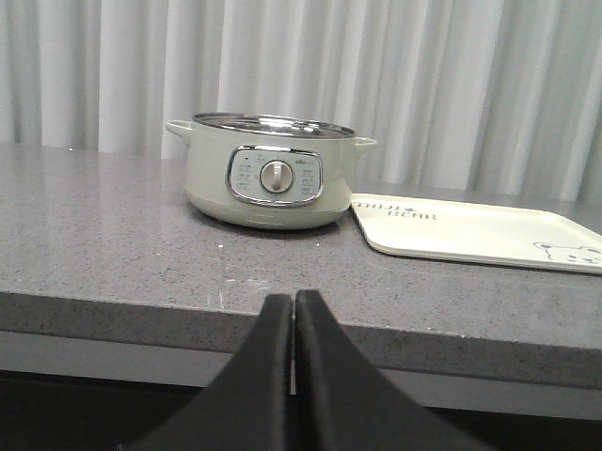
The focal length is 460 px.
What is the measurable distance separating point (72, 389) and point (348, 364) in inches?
15.40

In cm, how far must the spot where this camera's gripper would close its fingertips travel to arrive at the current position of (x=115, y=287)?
29.9

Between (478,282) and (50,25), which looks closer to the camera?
(478,282)

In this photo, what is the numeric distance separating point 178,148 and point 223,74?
193mm

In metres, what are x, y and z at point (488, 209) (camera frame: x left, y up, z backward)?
(-0.351, -0.006, -0.832)

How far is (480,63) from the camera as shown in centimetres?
97.6

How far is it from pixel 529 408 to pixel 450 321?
0.380ft

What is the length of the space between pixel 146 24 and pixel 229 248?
0.683 m

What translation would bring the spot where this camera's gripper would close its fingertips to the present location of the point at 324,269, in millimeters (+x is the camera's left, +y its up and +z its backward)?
(-39, -41, -405)

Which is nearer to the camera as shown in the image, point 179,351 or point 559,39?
point 179,351

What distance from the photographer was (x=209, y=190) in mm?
606

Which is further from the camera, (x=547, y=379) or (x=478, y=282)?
(x=478, y=282)

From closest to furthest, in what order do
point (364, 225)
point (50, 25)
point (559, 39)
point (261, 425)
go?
point (261, 425) → point (364, 225) → point (50, 25) → point (559, 39)

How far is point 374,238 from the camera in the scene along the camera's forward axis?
62.4 centimetres

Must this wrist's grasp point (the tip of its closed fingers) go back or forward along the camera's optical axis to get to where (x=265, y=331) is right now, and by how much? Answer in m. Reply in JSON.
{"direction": "back", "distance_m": 0.024}

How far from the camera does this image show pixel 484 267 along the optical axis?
0.583 metres

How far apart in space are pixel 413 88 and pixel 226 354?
781mm

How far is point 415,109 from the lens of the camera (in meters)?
1.011

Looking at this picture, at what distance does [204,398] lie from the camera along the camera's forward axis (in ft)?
0.227

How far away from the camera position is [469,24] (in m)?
0.970

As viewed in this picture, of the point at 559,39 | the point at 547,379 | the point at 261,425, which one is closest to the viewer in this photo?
the point at 261,425

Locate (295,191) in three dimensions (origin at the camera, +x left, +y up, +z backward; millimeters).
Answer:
(-7, 19, -580)

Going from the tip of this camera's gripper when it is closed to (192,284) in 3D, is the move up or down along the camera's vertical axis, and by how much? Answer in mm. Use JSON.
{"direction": "down", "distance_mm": 37}

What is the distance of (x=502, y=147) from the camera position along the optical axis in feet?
3.416

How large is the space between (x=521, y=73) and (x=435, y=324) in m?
0.775

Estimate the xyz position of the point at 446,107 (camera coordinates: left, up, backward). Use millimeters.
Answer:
(-341, 217, -1024)

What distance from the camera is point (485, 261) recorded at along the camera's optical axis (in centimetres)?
59.0
